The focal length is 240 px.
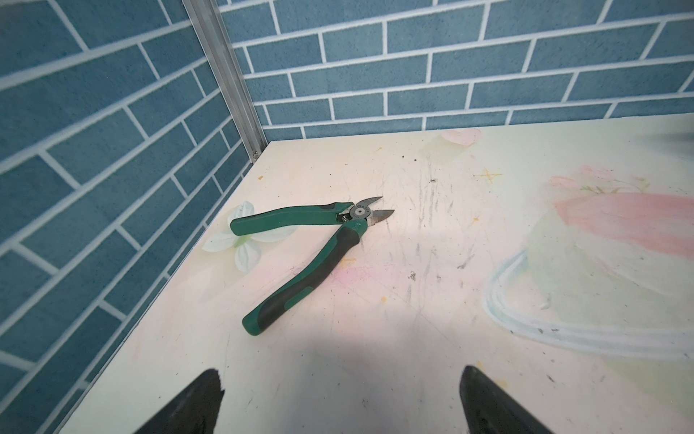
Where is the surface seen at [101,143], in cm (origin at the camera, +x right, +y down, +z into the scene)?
(-25.3, -9.0, 25.9)

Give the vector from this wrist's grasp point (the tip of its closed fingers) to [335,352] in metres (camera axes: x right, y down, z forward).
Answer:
(-0.003, 0.032, 0.083)

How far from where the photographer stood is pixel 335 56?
356 millimetres

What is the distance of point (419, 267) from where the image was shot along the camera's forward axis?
21.5 cm

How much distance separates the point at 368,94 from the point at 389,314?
32.4 cm

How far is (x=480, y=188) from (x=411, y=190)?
0.075 metres

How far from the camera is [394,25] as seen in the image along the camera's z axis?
32.1cm

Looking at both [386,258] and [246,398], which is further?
[386,258]

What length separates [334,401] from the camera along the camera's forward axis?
0.158 m

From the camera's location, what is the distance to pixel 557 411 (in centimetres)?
13.9

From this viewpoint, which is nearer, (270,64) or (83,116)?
(83,116)

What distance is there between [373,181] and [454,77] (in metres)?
0.189

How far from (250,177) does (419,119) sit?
279mm

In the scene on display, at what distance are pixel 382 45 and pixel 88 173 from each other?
0.378 m

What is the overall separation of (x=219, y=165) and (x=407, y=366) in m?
0.400

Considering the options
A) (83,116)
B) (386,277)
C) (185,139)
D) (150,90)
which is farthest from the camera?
(185,139)

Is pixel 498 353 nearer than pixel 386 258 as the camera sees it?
Yes

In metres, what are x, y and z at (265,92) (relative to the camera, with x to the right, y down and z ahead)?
(-0.124, -0.220, 0.409)

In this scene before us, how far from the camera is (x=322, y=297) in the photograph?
210 mm

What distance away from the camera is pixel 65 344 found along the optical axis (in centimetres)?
23.2

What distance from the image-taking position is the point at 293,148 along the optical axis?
409 millimetres

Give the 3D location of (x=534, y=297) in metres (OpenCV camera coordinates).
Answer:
(0.149, 0.046, 0.184)

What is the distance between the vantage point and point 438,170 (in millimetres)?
309

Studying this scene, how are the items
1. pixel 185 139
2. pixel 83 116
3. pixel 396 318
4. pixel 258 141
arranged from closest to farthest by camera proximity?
pixel 396 318 < pixel 83 116 < pixel 185 139 < pixel 258 141

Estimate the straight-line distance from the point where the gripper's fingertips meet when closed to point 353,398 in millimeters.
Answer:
81

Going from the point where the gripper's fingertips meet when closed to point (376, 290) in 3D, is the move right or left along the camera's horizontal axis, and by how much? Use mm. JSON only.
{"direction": "right", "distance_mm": 31}

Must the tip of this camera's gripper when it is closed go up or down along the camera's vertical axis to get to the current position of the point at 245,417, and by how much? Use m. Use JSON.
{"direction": "down", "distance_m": 0.063}
